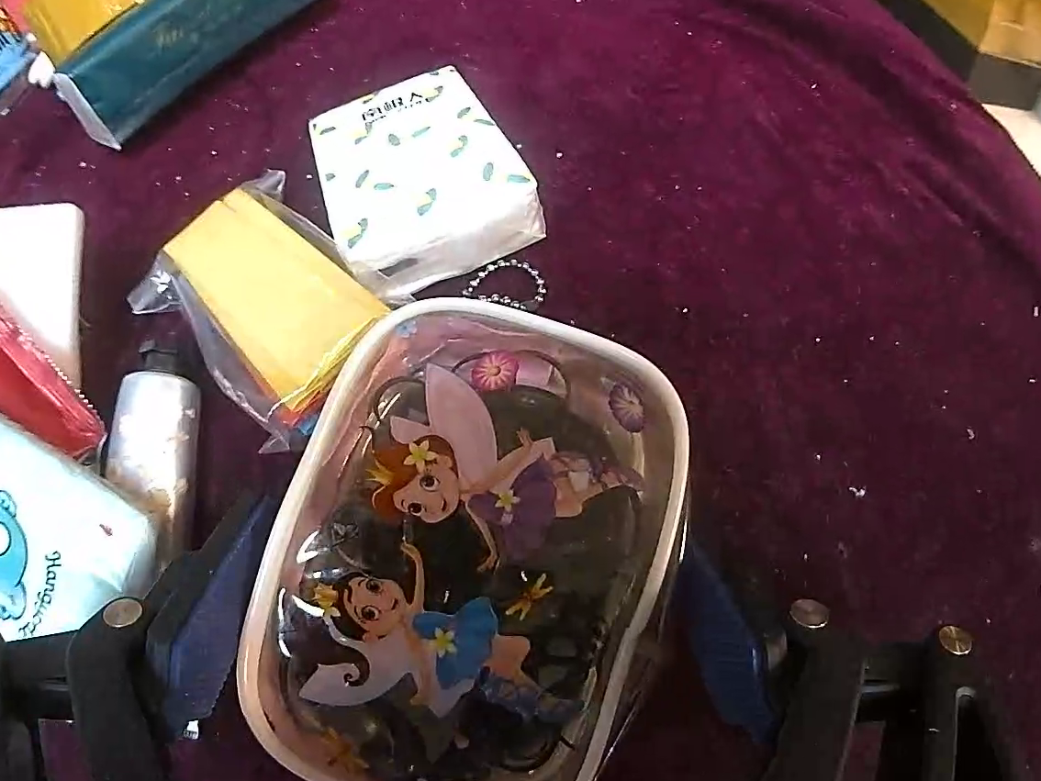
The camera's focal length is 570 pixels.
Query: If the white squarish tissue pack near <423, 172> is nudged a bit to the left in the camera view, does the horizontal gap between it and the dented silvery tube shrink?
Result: yes
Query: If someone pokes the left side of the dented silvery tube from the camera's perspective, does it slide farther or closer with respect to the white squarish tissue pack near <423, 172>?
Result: closer
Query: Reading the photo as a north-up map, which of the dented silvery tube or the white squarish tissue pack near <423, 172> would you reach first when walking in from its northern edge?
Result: the white squarish tissue pack
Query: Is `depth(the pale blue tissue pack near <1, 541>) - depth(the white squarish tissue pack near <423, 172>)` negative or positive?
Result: negative
